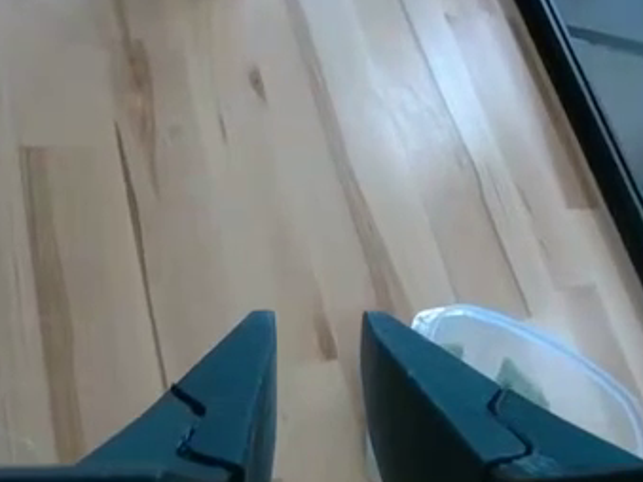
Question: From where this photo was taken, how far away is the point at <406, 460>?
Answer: 8.4 centimetres

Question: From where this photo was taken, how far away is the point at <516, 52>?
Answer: 49.3 centimetres

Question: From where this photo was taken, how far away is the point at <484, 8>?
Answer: 49.5 centimetres

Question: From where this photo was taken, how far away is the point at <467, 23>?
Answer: 47.4 centimetres

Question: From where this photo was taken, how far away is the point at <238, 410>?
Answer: 6.9 centimetres

